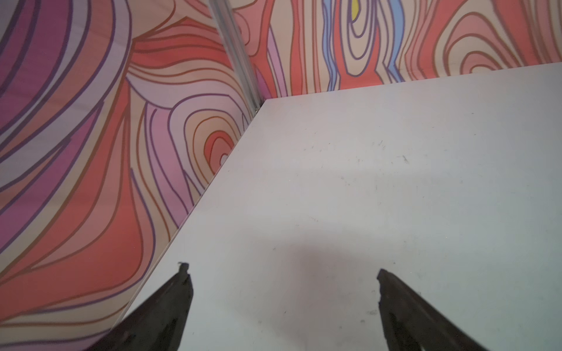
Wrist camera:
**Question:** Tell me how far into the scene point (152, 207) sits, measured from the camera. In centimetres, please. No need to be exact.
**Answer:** 30 cm

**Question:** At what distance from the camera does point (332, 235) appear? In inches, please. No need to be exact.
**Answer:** 9 in

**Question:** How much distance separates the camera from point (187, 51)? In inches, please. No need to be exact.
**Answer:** 14 in

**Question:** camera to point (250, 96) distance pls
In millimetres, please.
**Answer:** 517 mm

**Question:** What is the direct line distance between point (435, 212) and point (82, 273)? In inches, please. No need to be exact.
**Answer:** 16 in

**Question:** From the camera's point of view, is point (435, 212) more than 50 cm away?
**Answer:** no

